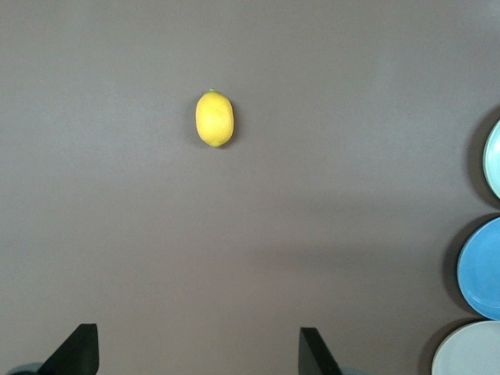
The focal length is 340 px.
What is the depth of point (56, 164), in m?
0.60
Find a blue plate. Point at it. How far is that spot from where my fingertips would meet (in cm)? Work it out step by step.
Where the fingertips would meet: pixel (199, 343), depth ≈ 16.4 cm
Blue plate: pixel (479, 259), depth ≈ 60.6 cm
Ahead = object depth − fingertip depth = 60.6 − 16.4 = 44.2 cm
Right of the fingertips ≈ 47.3 cm
Down from the fingertips ≈ 1.9 cm
Distance = √(ahead² + right² + down²) = √(44.2² + 47.3² + 1.9²) = 64.8 cm
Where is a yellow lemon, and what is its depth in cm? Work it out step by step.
Pixel: (214, 111)
Opposite edges: (214, 91), (214, 146)
Size in pixels = 146 − 91 = 55 px
True size ≈ 8.5 cm
Depth = focal length × true size ÷ size in pixels = 340 × 8.5 ÷ 55 = 52.5 cm
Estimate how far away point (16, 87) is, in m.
0.58
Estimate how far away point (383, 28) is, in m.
0.56
